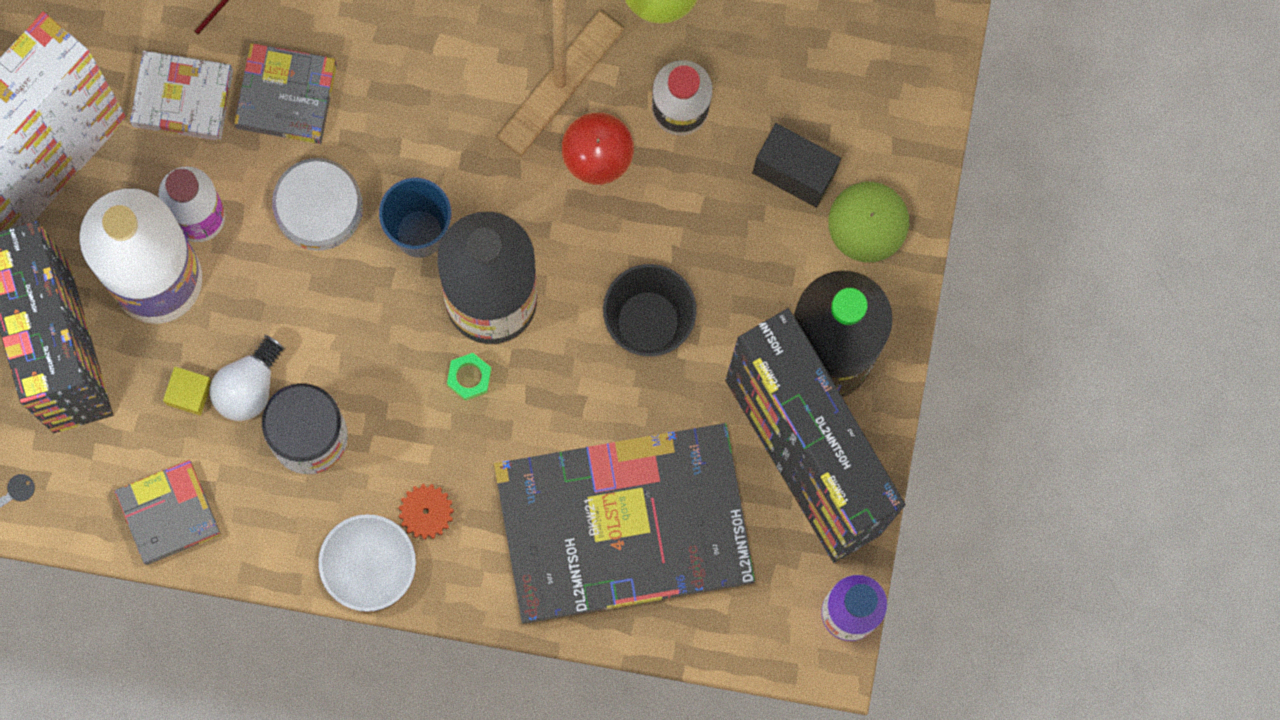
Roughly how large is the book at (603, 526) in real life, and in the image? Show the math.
True size ~ 22.2 cm
Opposite edges: (508, 543), (740, 502)
Size in pixels = sqrt((740 - 508)**2 + (543 - 502)**2) = 236 px
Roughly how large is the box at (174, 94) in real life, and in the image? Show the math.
True size ~ 8.7 cm
Opposite edges: (136, 88), (226, 102)
Size in pixels = sqrt((226 - 136)**2 + (102 - 88)**2) = 91 px
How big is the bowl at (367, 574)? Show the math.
True size ~ 9.0 cm
Opposite edges: (367, 515), (367, 610)
Size in pixels = 610 - 515 = 95 px
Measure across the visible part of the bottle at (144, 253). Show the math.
True size ~ 8.4 cm
Opposite edges: (101, 280), (182, 232)
Size in pixels = sqrt((182 - 101)**2 + (280 - 232)**2) = 94 px
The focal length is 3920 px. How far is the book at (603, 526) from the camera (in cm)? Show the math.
Distance = focal length * true size / size in pixels = 3920 * 22.2 / 236 = 368.7 cm
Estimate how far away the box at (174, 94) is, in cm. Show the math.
Distance = focal length * true size / size in pixels = 3920 * 8.7 / 91 = 374.8 cm
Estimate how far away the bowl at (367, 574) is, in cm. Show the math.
Distance = focal length * true size / size in pixels = 3920 * 9.0 / 95 = 371.4 cm
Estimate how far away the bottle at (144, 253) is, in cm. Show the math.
Distance = focal length * true size / size in pixels = 3920 * 8.4 / 94 = 350.3 cm
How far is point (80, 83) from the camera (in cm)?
353.1
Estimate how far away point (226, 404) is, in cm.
368.6
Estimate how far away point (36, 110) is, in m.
3.470
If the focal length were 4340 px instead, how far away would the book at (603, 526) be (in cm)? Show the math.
Distance = focal length * true size / size in pixels = 4340 * 22.2 / 236 = 408.3 cm
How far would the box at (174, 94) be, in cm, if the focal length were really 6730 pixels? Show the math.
Distance = focal length * true size / size in pixels = 6730 * 8.7 / 91 = 643.4 cm
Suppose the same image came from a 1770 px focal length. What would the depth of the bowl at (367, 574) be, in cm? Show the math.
Distance = focal length * true size / size in pixels = 1770 * 9.0 / 95 = 167.7 cm
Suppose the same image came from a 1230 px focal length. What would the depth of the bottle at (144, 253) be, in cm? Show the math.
Distance = focal length * true size / size in pixels = 1230 * 8.4 / 94 = 109.9 cm
